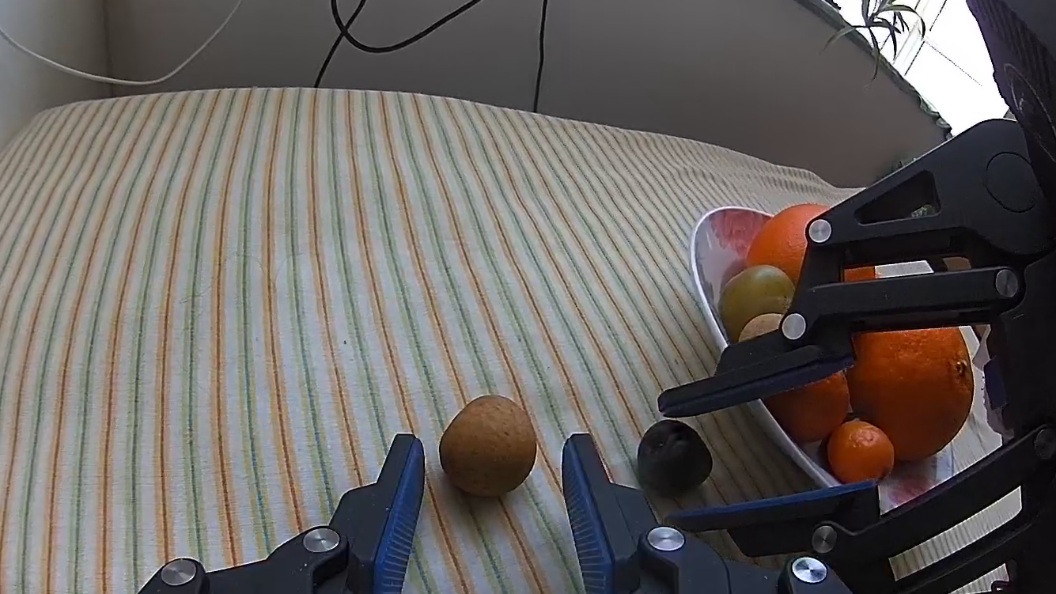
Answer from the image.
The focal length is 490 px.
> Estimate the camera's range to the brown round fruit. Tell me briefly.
The depth is 0.118 metres.
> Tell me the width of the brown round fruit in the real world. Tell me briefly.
0.024 metres, roughly.
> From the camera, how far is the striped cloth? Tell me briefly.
Looks like 0.146 metres.
